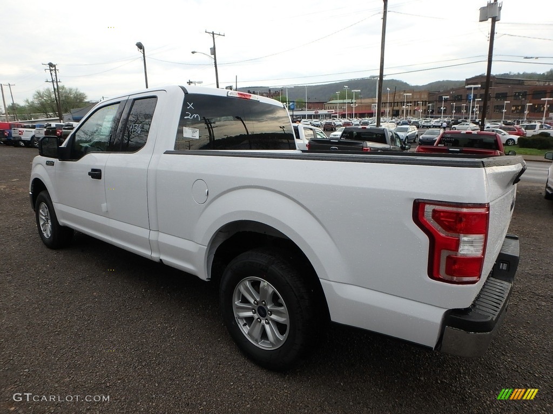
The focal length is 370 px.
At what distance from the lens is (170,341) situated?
2.95 m

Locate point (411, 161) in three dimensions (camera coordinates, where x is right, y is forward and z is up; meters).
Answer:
(0.67, 1.83, 0.22)

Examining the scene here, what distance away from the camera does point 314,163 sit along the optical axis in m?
2.16

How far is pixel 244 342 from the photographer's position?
8.68 feet

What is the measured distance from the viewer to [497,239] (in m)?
2.20

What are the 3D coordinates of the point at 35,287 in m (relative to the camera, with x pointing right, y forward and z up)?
(-2.56, 3.91, -0.86)

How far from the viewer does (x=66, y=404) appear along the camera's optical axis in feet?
7.45

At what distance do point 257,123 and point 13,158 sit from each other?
1965 cm

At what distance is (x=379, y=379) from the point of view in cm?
251

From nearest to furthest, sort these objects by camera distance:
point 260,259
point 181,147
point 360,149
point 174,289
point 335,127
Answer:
point 260,259
point 181,147
point 174,289
point 360,149
point 335,127

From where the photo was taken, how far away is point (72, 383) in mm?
2447

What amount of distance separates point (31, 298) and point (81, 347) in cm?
126

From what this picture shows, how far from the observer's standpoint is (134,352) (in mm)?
2789

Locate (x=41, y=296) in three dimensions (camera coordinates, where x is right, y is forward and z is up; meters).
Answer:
(-2.36, 3.70, -0.90)

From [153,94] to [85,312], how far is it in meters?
2.12

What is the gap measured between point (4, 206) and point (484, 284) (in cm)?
932

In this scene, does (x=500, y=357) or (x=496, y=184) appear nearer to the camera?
(x=496, y=184)

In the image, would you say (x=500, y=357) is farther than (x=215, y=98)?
No

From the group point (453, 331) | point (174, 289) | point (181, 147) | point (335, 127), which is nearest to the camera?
point (453, 331)

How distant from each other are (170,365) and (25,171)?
1458 centimetres

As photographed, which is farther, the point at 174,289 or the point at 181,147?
the point at 174,289

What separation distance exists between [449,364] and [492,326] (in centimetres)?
103

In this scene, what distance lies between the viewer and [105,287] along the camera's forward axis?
3916 mm
